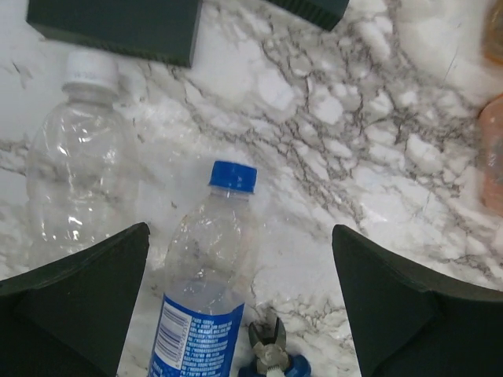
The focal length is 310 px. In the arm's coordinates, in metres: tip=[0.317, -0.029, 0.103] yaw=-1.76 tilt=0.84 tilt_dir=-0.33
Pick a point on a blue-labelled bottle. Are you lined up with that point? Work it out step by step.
Blue-labelled bottle: at (212, 250)
Spot straight below the gripper: (229, 216)
Offset right in the picture ≈ -0.012 m
Offset up in the picture ≈ -0.022 m
Picture right, in the arm's axes = (cos(yaw), sin(yaw)) = (cos(-1.76), sin(-1.76)) = (-0.188, -0.982)
Picture up, in the arm's axes = (-sin(yaw), cos(yaw)) = (0.982, -0.188)
Move = offset right · picture right + offset up · picture up = -0.012 · (-0.188, -0.982) + (-0.022) · (0.982, -0.188) = (-0.019, 0.016) m
Goal = tip + move = (0.317, -0.029) + (-0.019, 0.016) = (0.298, -0.013) m
Length of the move = √((-0.019)² + 0.016²) = 0.025 m
Lined up (within 0.02 m)? 0.025 ≥ 0.02, so no
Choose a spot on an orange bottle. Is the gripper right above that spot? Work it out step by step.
Orange bottle: at (491, 115)
Spot straight below the gripper: (229, 216)
Offset right in the picture ≈ 0.219 m
Offset up in the picture ≈ 0.079 m
Picture right, in the arm's axes = (cos(yaw), sin(yaw)) = (cos(-1.76), sin(-1.76)) = (-0.188, -0.982)
Picture up, in the arm's axes = (-sin(yaw), cos(yaw)) = (0.982, -0.188)
Move = offset right · picture right + offset up · picture up = 0.219 · (-0.188, -0.982) + 0.079 · (0.982, -0.188) = (0.036, -0.230) m
Goal = tip + move = (0.317, -0.029) + (0.036, -0.230) = (0.353, -0.259) m
Length of the move = √(0.036² + (-0.230)²) = 0.233 m
Lined up (within 0.02 m)? 0.233 ≥ 0.02, so no
